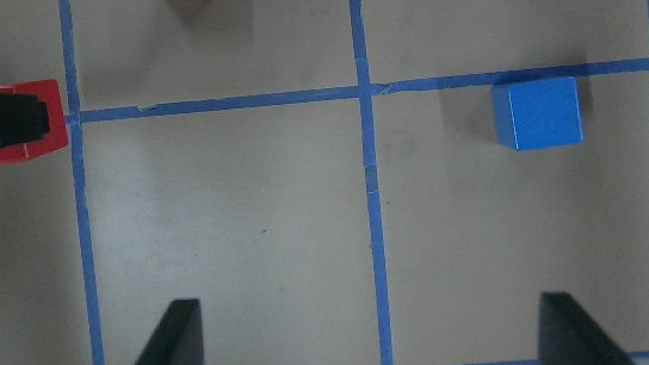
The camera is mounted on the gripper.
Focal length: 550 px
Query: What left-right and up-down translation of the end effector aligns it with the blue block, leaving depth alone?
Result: 14.0 cm to the right, 2.8 cm up
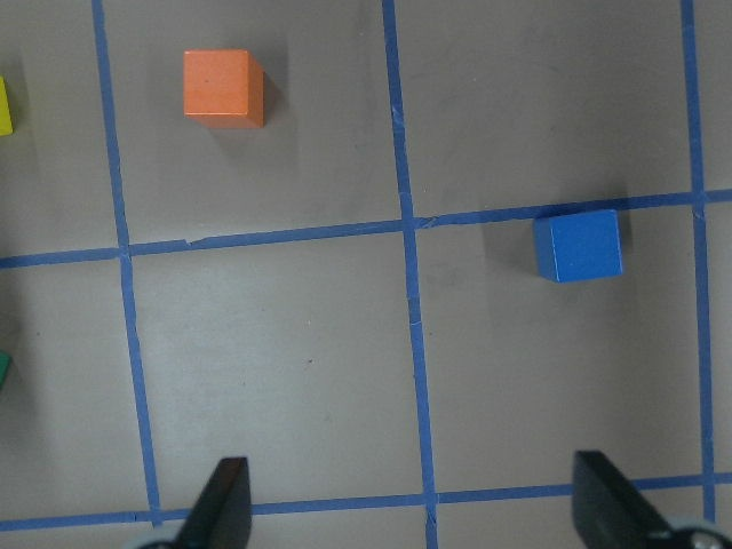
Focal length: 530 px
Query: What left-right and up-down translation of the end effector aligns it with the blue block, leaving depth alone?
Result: 14.2 cm to the right, 5.2 cm up
